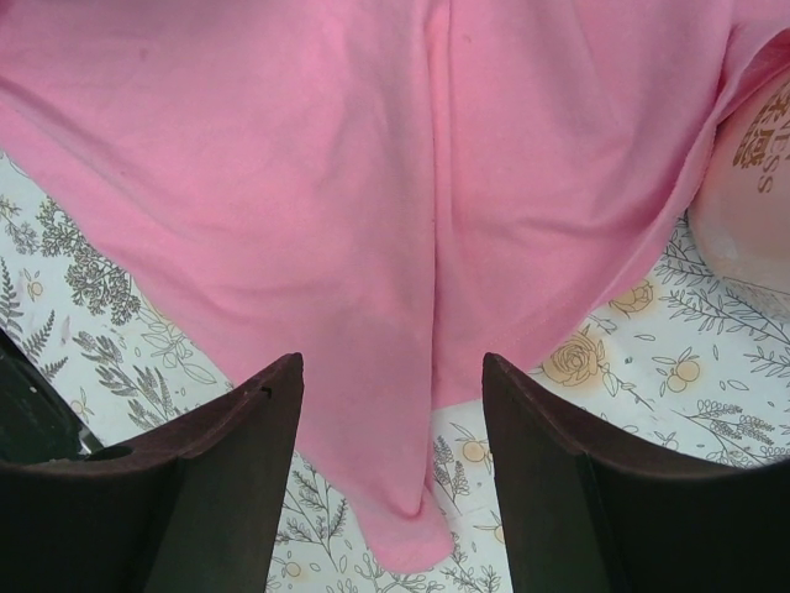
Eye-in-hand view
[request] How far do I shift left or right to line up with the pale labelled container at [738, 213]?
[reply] 11.8cm right
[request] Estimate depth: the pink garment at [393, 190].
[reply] ~21.8cm
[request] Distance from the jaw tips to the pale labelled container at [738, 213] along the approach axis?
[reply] ~4.8cm
